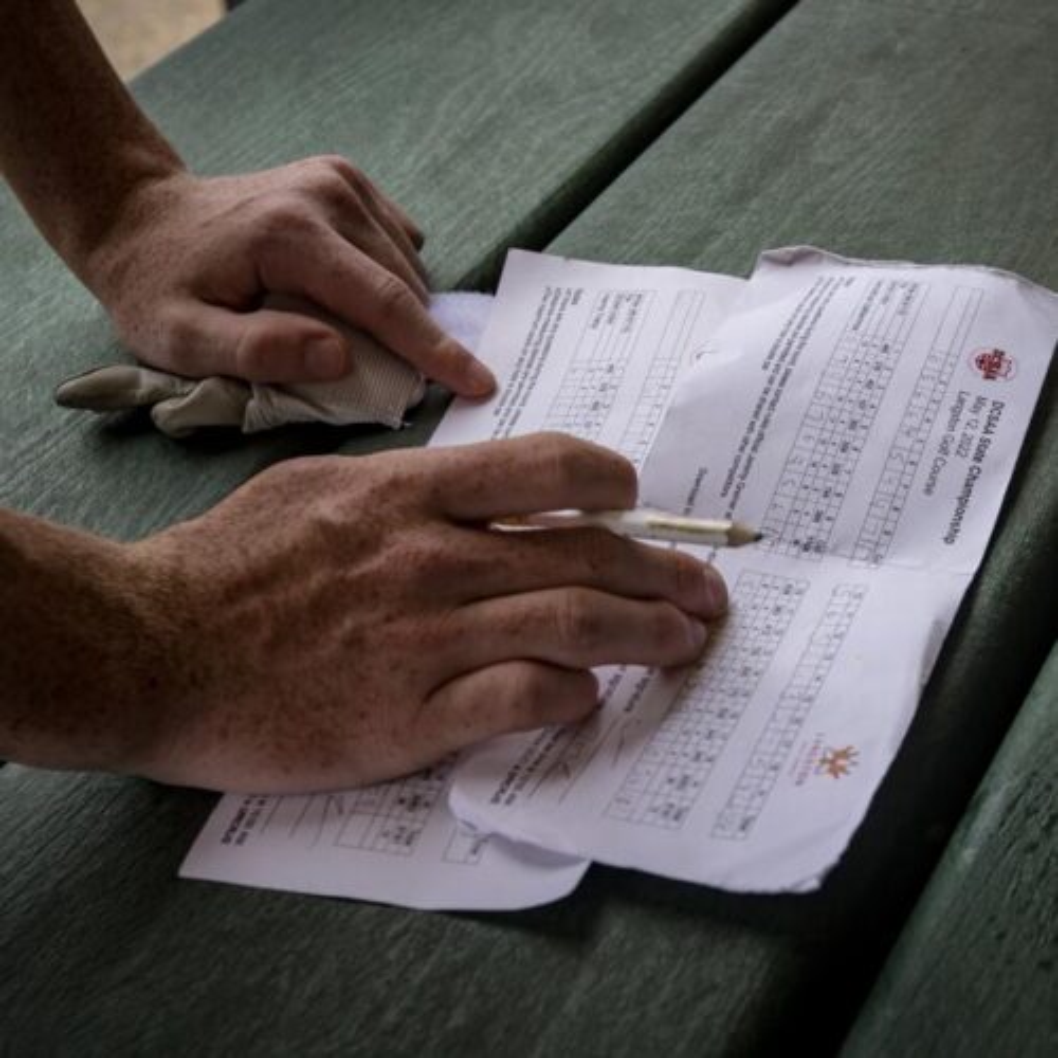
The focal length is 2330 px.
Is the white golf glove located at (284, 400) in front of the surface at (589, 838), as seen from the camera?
no
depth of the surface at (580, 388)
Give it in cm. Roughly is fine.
82 cm
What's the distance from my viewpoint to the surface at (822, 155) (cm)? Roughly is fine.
91 cm
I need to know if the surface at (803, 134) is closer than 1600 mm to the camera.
yes
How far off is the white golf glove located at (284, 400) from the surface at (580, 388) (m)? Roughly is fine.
0.11 m
